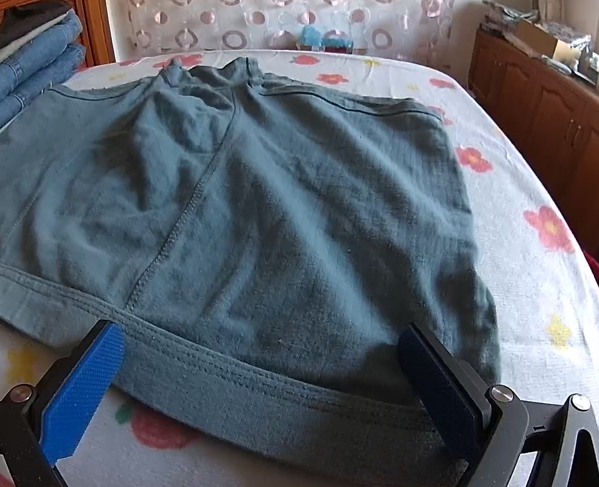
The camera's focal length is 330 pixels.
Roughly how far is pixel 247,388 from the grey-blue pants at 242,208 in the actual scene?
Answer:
~8.7 centimeters
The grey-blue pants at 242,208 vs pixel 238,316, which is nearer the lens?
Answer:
pixel 238,316
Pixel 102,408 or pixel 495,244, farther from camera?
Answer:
pixel 495,244
